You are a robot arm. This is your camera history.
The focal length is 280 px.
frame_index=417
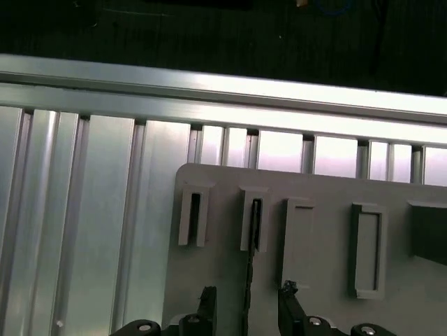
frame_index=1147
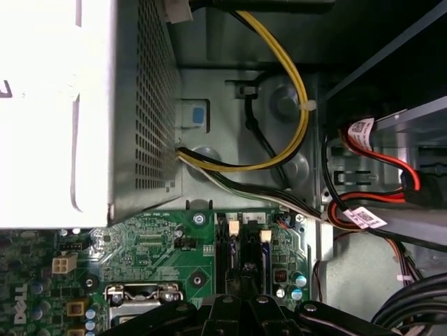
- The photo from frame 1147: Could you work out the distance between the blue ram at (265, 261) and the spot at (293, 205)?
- ~43mm
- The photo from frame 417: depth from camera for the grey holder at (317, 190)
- ~186mm
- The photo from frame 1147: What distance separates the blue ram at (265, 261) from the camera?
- ~183mm
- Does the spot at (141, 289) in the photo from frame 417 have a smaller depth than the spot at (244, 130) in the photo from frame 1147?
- yes
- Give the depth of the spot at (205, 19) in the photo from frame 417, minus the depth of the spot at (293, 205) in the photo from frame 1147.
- 813mm
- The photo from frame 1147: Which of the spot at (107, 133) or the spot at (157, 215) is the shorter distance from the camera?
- the spot at (107, 133)
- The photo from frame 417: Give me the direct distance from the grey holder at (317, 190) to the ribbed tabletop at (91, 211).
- ~153mm
